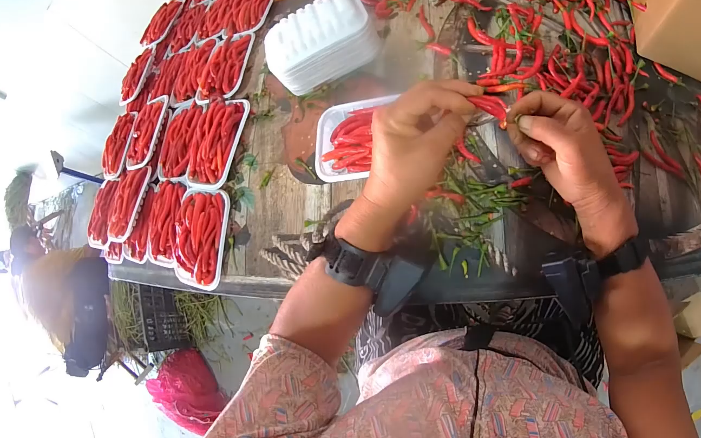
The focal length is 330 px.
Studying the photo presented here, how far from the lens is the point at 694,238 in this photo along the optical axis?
0.712 ft

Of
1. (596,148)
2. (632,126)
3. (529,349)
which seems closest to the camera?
(596,148)

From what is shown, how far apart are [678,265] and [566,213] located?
15.8 cm

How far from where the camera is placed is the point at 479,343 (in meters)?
0.350

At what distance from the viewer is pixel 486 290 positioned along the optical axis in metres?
0.306

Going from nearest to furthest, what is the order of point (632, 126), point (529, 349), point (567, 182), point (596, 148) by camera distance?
point (596, 148), point (567, 182), point (632, 126), point (529, 349)

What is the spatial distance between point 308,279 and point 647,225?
360mm

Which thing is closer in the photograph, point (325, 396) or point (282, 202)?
point (325, 396)

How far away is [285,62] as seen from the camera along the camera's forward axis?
0.364 meters

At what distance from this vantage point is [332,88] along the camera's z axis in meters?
0.410

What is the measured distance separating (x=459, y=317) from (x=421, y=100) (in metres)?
0.377

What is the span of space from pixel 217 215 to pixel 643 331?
49.7 centimetres

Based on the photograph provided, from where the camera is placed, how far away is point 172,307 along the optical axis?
4.190 feet

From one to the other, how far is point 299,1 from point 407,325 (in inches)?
21.46

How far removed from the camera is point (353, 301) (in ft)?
1.019

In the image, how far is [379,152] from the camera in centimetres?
26.1

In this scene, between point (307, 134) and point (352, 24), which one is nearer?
point (352, 24)

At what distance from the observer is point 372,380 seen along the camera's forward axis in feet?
1.352

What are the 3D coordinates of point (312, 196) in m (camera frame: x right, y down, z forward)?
(-0.045, -0.026, 0.394)

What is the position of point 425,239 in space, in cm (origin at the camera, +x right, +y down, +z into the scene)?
(7.6, 2.1, 33.5)

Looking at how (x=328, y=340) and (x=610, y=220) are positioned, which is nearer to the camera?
(x=610, y=220)

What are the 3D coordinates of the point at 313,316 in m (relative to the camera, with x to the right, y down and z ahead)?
(-0.037, 0.091, 0.306)

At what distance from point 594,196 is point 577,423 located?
7.41 inches
